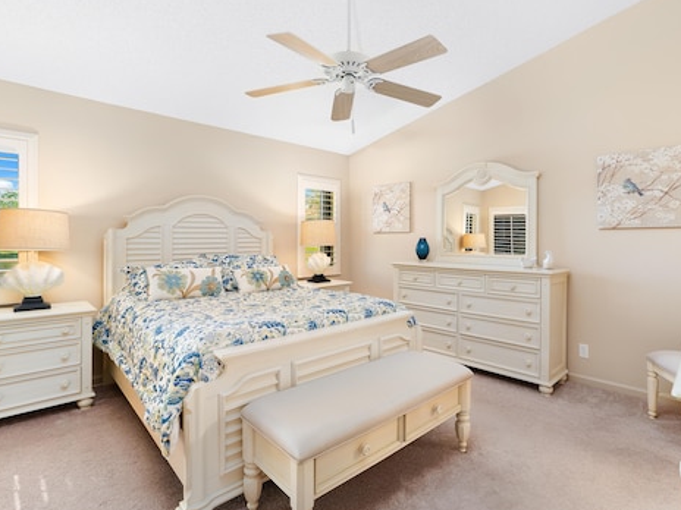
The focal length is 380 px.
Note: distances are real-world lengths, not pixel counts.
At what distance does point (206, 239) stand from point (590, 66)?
152 inches

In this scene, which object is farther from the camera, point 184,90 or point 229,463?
point 184,90

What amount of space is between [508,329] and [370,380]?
178 centimetres

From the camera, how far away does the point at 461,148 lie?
399cm

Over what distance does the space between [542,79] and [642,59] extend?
0.74 meters

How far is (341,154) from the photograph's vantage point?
5149 mm

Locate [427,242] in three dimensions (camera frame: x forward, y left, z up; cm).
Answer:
(433, -101, 15)

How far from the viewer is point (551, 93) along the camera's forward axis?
3.29m

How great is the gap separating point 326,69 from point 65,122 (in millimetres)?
2389

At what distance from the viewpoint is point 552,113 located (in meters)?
3.30

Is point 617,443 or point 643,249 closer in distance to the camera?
point 617,443

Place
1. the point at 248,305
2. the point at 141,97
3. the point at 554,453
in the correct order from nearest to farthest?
the point at 554,453 → the point at 248,305 → the point at 141,97

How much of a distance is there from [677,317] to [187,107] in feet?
14.7

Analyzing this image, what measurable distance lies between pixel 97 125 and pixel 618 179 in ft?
14.4

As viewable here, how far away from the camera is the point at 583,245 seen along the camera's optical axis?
3.21 metres

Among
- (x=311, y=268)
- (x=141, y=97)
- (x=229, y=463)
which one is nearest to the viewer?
(x=229, y=463)

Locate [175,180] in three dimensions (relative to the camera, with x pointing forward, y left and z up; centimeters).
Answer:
(381, 161, 74)

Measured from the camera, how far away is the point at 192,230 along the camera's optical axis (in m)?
3.84

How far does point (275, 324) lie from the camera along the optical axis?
2.16 meters

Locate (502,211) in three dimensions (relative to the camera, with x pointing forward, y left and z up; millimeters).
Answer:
(3665, -1606, 432)

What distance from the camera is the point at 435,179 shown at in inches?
168

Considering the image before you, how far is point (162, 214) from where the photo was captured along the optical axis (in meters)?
3.66

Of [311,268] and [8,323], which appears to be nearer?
[8,323]
